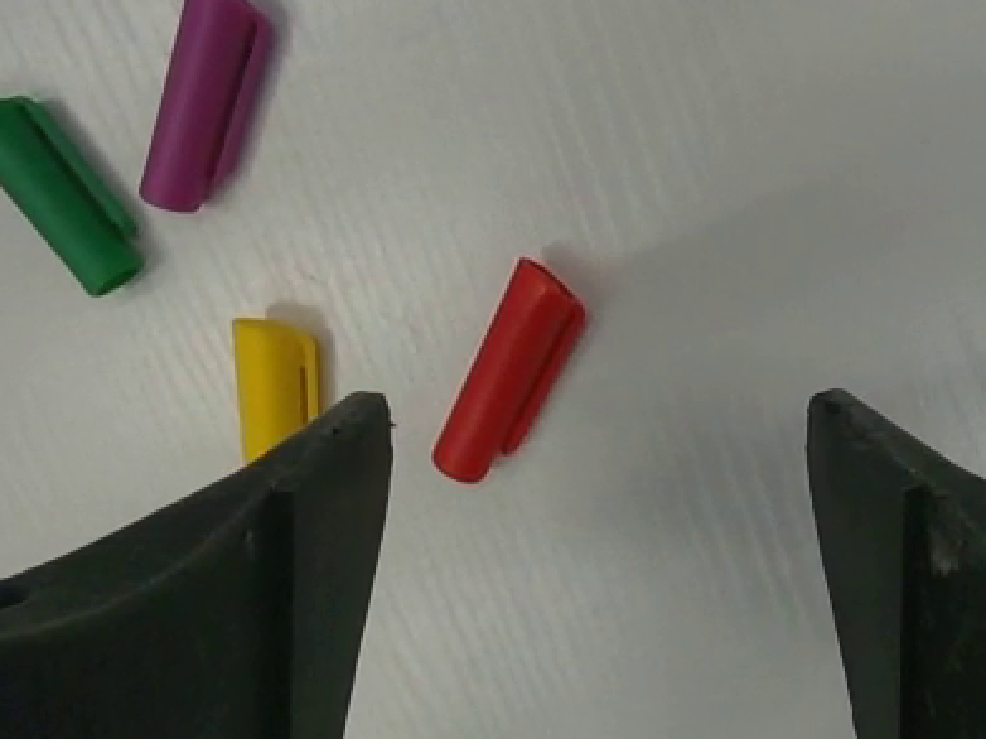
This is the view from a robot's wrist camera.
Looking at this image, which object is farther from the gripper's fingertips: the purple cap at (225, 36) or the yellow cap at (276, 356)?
purple cap
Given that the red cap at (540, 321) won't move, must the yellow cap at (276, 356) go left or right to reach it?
right
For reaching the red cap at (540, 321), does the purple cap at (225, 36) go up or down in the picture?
down
